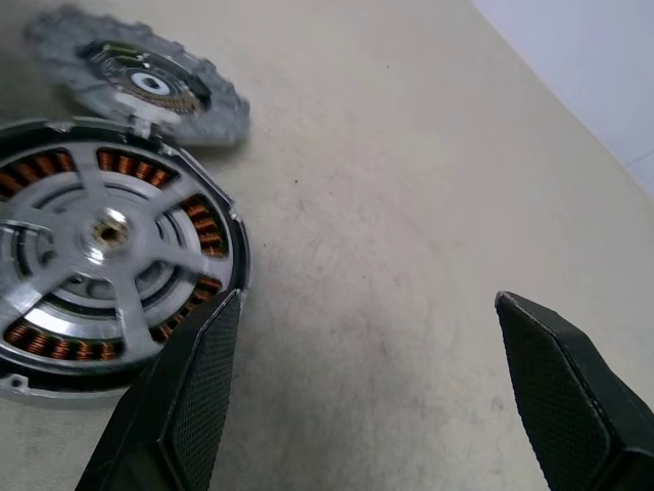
Who's farther from the camera here, the lid seen at (143, 77) or pixel (147, 316)?
Answer: lid seen at (143, 77)
How far does pixel (176, 391) sit from the lid seen at (143, 77) (inches)? A rough figure will do.
Answer: 6
Please compute the straight-line distance between pixel (52, 196) and pixel (114, 147). Measure in inches. A rough figure will do.
Answer: 1
Taking depth into account, what's the distance between pixel (118, 348) and pixel (379, 384) (inches)? A rough figure will do.
Answer: 4
Which is the more faraway one, pixel (379, 384) or pixel (114, 147)?
Answer: pixel (379, 384)
What distance is pixel (52, 196) from the camera at (inches)? A rough figure will do.
Answer: 4
Need depth of pixel (118, 348) from the camera. Measure in inches. A rough figure will do.
Answer: 4
